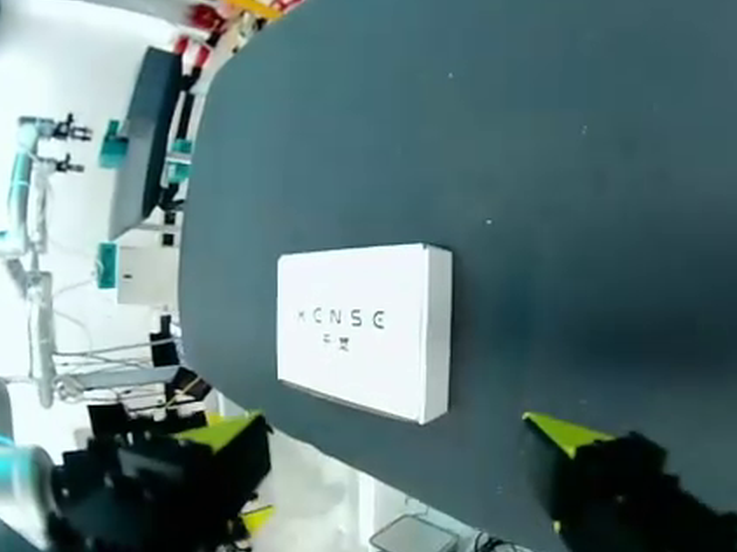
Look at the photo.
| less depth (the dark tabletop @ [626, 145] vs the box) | dark tabletop |
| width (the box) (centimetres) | 14.9 |
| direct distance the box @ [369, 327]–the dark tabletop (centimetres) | 26.4 |
